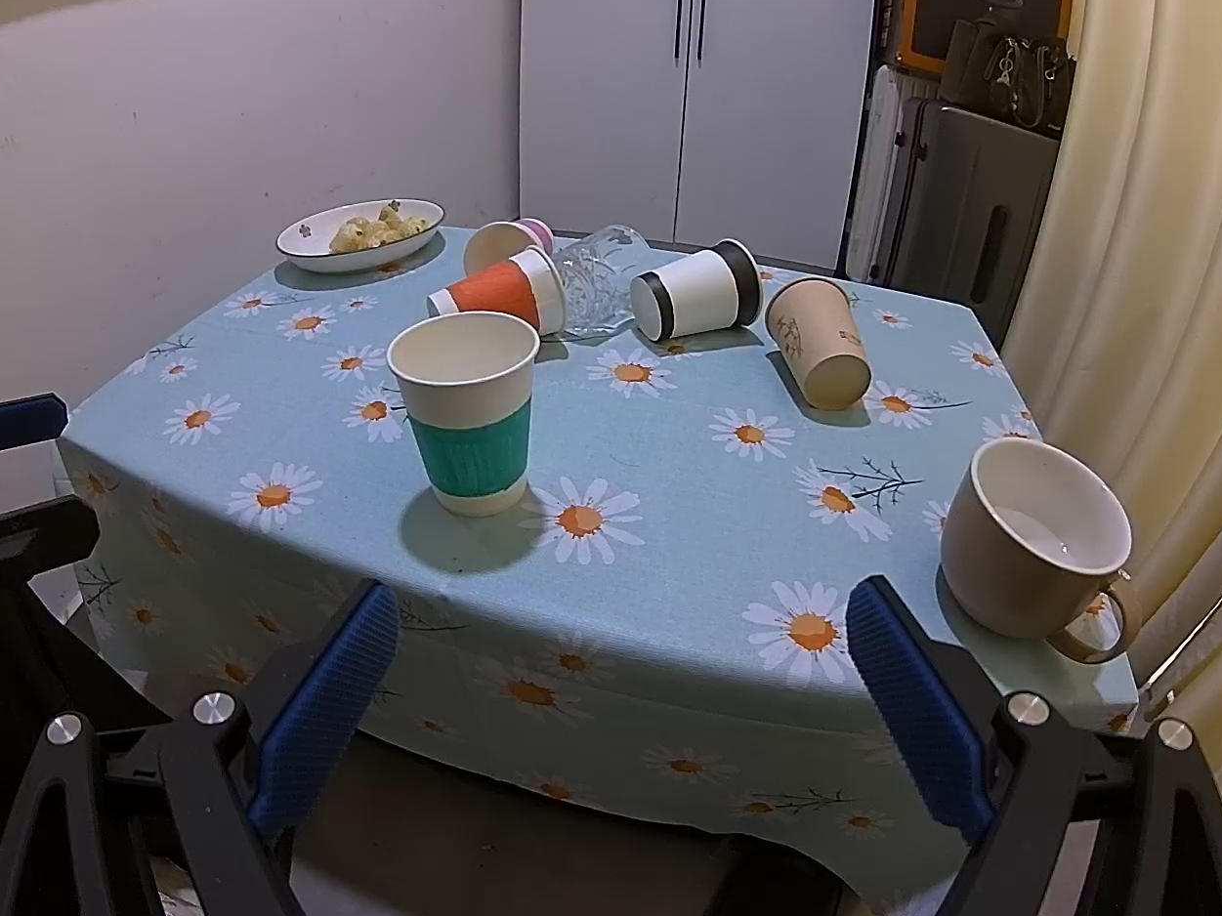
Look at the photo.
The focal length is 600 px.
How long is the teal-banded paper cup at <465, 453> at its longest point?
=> Approx. 10.5 cm
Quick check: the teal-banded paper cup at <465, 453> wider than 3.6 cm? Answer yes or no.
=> Yes
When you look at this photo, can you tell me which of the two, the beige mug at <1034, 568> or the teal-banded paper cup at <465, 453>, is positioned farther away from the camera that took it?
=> The teal-banded paper cup
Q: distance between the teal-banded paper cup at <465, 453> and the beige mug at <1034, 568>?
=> Approx. 27.0 cm
